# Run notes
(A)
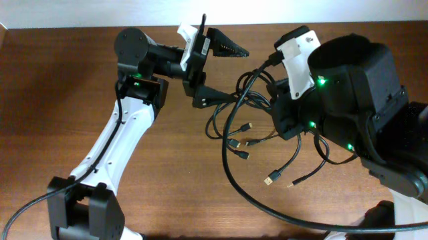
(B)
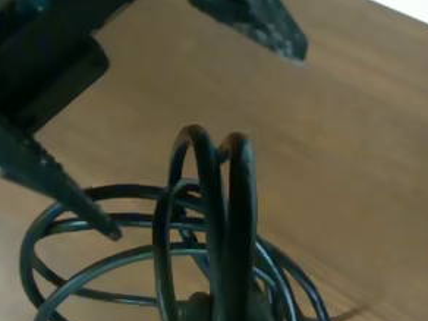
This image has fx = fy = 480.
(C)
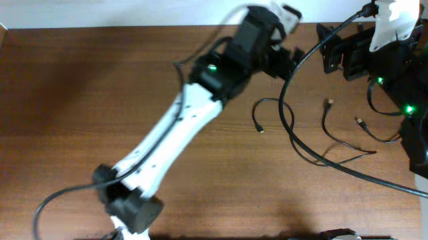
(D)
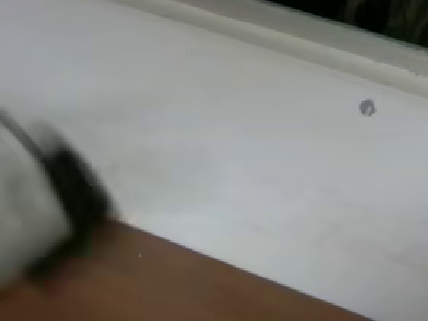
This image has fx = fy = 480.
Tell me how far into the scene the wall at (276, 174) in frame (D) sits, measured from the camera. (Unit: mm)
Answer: about 604 mm
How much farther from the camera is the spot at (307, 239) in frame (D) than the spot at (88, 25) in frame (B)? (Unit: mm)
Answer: 448 mm
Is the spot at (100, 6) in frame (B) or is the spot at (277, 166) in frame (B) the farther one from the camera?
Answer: the spot at (277, 166) in frame (B)
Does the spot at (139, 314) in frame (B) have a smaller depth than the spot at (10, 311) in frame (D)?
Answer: yes
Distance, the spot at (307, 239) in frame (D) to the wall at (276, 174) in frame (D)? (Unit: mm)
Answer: about 112 mm
